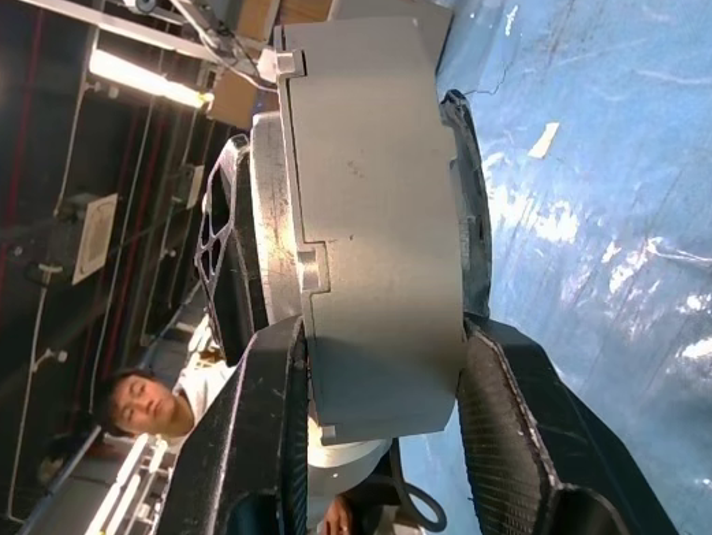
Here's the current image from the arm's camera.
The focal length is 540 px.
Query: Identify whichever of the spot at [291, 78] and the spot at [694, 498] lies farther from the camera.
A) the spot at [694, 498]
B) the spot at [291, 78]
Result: A)
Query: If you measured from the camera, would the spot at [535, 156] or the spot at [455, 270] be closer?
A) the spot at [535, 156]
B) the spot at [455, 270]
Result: B)
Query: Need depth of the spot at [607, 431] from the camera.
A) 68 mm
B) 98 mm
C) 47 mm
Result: A)
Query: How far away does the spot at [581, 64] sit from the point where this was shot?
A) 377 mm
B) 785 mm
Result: A)
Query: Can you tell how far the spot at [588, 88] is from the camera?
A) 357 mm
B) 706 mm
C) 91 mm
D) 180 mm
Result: A)
